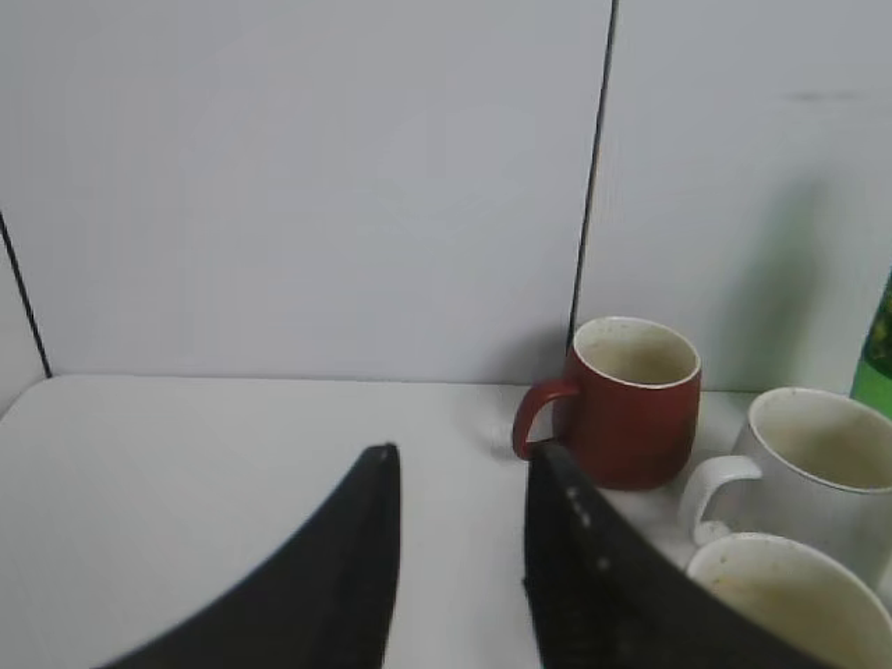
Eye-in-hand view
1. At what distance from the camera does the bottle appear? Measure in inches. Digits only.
16.1
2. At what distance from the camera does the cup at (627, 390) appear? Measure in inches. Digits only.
15.8
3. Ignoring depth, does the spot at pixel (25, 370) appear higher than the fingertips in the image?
yep
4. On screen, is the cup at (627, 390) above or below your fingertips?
above
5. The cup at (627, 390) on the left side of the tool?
nope
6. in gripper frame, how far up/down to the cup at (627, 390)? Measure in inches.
down by 4.4
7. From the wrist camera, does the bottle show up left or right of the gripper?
right
